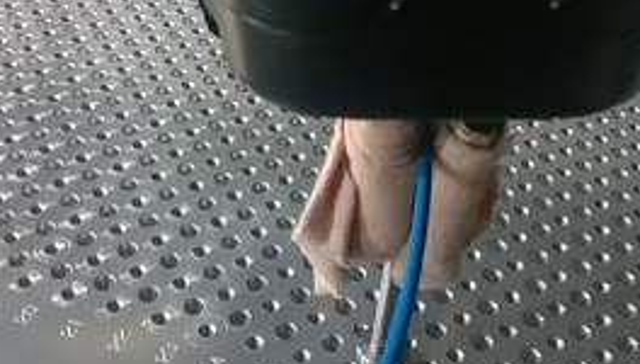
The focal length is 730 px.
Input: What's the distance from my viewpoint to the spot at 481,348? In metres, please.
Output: 0.306 metres
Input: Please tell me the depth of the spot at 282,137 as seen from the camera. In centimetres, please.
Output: 40.4 centimetres
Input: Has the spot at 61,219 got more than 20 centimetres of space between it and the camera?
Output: yes
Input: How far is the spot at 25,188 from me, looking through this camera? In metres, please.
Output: 0.362 metres
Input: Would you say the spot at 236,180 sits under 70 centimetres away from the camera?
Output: yes
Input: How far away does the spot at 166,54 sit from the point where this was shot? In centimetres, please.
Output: 46.1 centimetres
